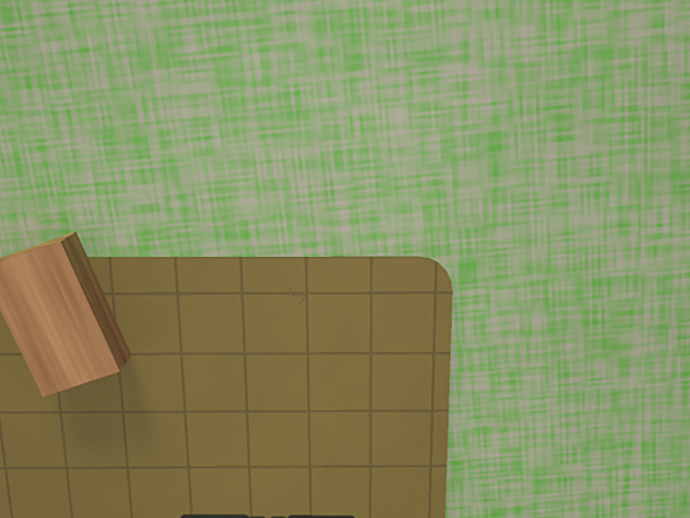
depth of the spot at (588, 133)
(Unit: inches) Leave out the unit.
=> 8.9
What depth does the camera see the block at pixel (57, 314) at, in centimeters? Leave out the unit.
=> 22.6
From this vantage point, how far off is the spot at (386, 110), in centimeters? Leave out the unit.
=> 22.4
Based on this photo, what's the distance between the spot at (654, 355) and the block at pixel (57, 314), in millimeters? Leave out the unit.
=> 182
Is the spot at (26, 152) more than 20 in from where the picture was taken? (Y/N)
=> N.
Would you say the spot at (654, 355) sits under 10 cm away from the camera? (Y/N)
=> N.
